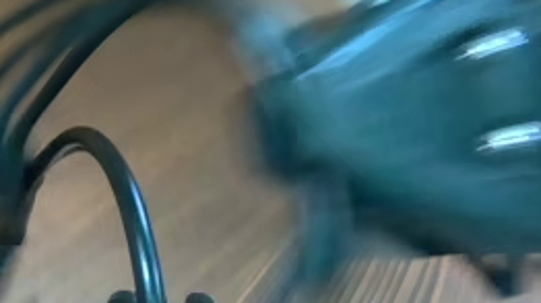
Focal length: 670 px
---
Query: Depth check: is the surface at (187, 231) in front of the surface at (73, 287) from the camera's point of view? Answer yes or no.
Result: No
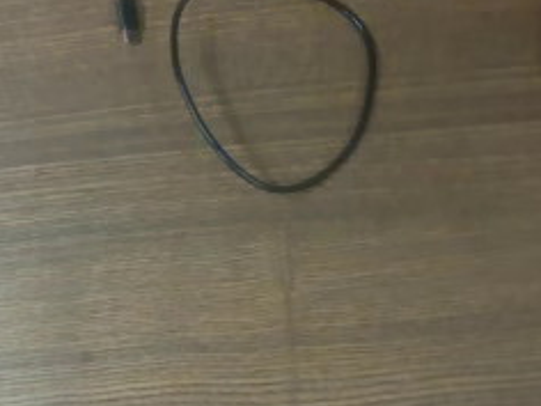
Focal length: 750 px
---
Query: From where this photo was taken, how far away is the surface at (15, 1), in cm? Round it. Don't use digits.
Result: Thirty-nine centimetres
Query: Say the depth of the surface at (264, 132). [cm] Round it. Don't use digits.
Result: Thirty-eight centimetres
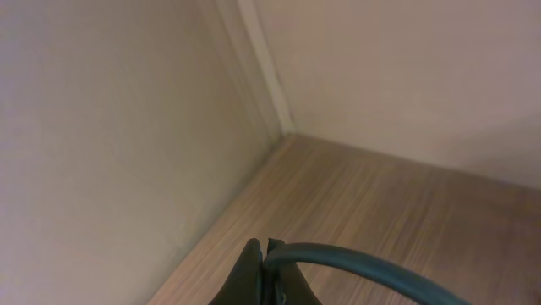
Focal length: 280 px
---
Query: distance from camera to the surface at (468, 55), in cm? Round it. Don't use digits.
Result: Twenty-seven centimetres
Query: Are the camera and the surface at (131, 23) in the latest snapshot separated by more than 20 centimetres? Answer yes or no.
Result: Yes
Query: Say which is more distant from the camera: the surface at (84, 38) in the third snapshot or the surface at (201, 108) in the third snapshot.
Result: The surface at (201, 108) in the third snapshot
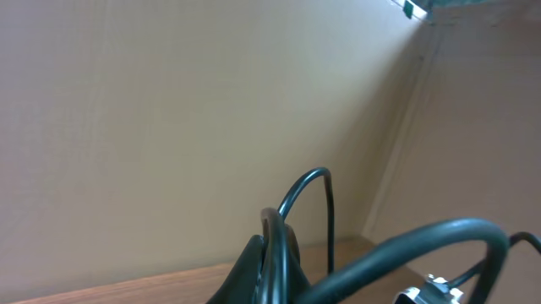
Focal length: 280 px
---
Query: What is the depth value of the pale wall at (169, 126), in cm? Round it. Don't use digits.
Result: Fifty-one centimetres
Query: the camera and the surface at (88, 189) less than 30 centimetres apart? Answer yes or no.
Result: No
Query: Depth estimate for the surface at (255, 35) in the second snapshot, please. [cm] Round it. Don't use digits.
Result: Thirty-nine centimetres
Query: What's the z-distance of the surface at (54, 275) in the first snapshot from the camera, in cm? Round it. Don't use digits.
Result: Forty-five centimetres
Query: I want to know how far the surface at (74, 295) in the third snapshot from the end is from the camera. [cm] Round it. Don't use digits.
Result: Thirty-five centimetres
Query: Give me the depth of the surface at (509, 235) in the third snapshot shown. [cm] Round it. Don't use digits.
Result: Thirty centimetres
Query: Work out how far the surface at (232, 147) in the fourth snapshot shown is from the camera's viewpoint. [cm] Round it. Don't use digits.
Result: Sixty centimetres
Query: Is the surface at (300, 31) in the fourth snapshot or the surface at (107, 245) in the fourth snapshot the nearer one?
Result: The surface at (107, 245) in the fourth snapshot
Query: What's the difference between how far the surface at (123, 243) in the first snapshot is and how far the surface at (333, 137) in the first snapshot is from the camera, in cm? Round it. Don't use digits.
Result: Thirty-nine centimetres
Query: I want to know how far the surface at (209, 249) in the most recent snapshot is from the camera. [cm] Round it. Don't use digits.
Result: Sixty-five centimetres
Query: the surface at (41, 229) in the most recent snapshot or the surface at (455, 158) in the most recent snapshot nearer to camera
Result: The surface at (41, 229) in the most recent snapshot
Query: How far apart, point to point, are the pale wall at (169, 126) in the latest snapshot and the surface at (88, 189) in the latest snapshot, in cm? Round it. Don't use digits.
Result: Seventeen centimetres
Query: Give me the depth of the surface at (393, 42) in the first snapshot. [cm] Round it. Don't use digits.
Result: Fourteen centimetres
